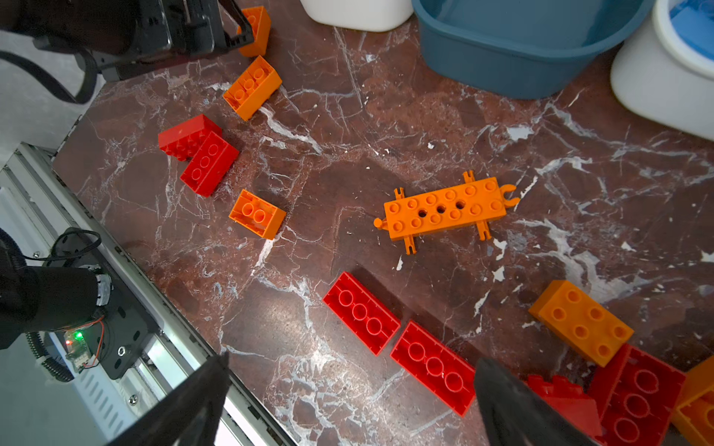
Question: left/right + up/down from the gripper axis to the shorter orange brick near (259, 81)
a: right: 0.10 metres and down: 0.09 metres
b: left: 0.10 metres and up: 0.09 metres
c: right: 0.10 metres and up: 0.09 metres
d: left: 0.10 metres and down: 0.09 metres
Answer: b

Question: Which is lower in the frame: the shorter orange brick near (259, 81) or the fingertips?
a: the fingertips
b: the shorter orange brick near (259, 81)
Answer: a

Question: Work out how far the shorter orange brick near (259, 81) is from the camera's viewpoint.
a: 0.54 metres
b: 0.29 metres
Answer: b

